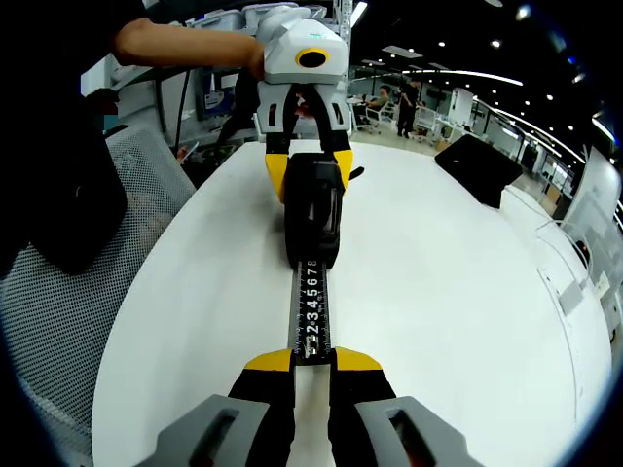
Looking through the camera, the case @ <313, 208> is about 15 cm away.
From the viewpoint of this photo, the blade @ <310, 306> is 14 cm away.
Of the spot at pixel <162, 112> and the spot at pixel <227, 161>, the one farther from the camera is the spot at pixel <162, 112>.
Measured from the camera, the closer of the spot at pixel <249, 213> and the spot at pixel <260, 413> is the spot at pixel <260, 413>.
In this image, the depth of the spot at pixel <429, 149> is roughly 310 cm.
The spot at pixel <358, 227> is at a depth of 23 cm.
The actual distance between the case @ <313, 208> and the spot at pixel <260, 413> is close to 13 cm.
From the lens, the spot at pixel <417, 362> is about 12 cm away.
